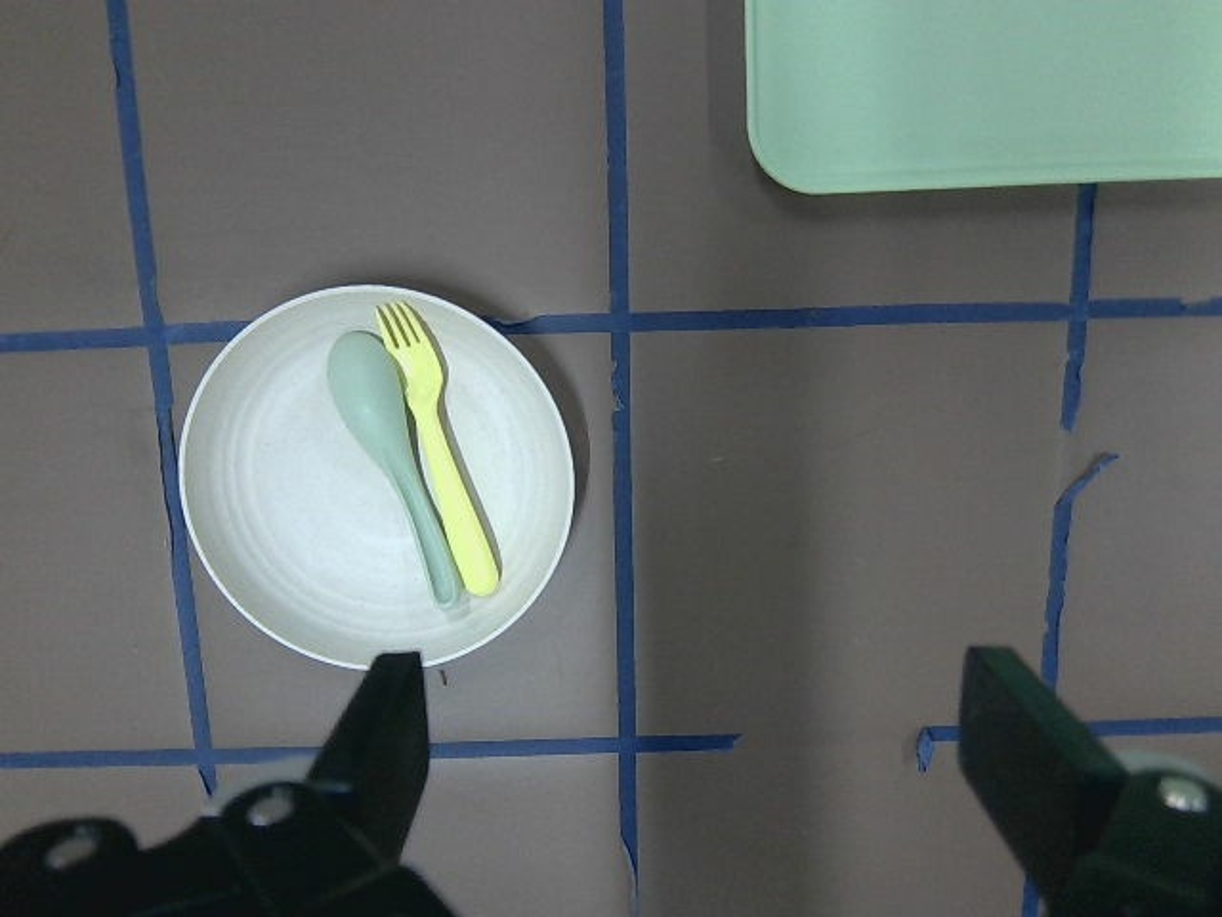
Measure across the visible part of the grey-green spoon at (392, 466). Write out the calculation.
Physical span ≈ 14.6 cm
Edge pixels: (348, 332), (438, 602)
Span in pixels = √((438 - 348)² + (602 - 332)²) = 285 px
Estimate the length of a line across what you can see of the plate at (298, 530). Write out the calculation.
Physical span ≈ 19.4 cm
Edge pixels: (180, 485), (571, 466)
Span in pixels = √((571 - 180)² + (485 - 466)²) = 391 px
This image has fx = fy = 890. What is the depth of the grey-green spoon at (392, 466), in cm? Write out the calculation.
Depth = focal length · physical span / span in pixels = 890 · 14.6 / 285 = 45.6 cm
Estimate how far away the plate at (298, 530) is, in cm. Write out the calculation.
Depth = focal length · physical span / span in pixels = 890 · 19.4 / 391 = 44.2 cm
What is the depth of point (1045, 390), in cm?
46.5
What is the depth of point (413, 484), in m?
0.459
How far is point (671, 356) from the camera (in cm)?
45.9
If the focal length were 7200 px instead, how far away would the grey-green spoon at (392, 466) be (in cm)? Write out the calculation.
Depth = focal length · physical span / span in pixels = 7200 · 14.6 / 285 = 368.8 cm
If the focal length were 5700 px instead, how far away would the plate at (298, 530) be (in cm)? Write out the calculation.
Depth = focal length · physical span / span in pixels = 5700 · 19.4 / 391 = 282.8 cm
